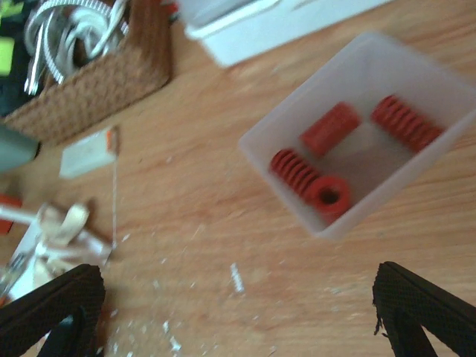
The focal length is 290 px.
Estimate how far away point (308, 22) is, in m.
0.33
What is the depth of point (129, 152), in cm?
41.0
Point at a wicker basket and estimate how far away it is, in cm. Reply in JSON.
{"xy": [120, 78], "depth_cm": 38.5}
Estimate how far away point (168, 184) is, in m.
0.36
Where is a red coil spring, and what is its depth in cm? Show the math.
Position in the image: (404, 123)
Edges: (396, 137), (415, 111)
Size in pixels = sqrt((415 - 396)^2 + (137 - 111)^2) = 32 px
True size: about 2.5 cm
Depth = focal length * true size / size in pixels = 290 * 2.5 / 32 = 22.7 cm
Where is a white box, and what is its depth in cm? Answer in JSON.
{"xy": [374, 67], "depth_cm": 25.7}
